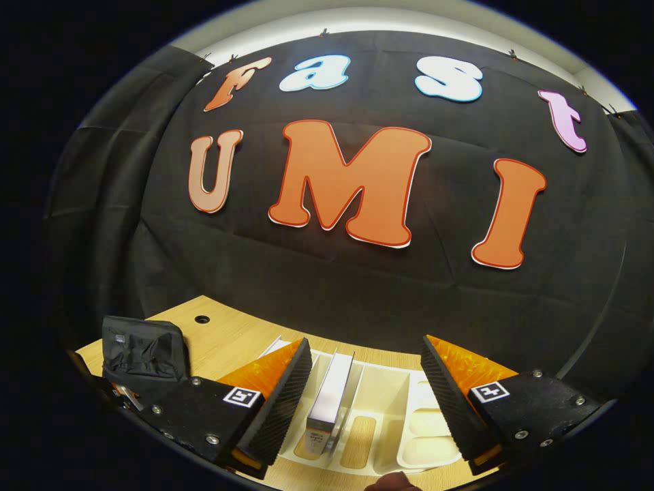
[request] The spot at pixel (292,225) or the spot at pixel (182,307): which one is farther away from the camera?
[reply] the spot at pixel (182,307)
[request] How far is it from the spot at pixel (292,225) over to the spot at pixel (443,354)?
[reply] 47.2 centimeters
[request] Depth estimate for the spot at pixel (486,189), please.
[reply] 35.3 centimeters
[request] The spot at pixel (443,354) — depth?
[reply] 10.3 centimeters
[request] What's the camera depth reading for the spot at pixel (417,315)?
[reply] 50.0 centimeters
